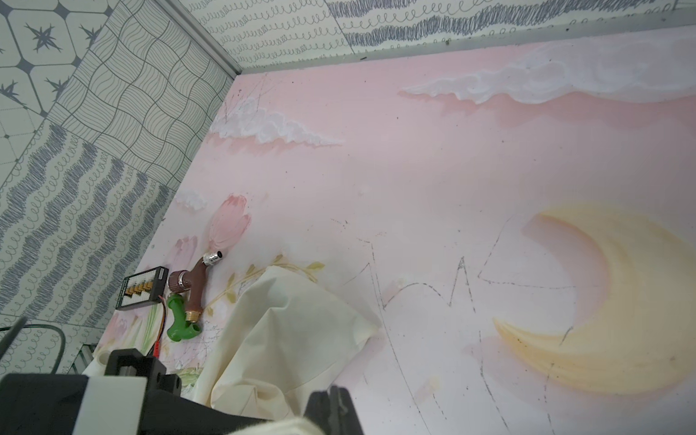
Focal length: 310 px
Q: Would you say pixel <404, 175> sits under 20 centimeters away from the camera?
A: No.
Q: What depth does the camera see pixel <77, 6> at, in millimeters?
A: 557 millimeters.
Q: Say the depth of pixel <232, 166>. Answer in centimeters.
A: 62.7 centimeters.
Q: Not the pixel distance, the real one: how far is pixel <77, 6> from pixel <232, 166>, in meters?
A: 0.391 meters.
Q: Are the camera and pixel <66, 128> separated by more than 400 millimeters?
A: Yes.
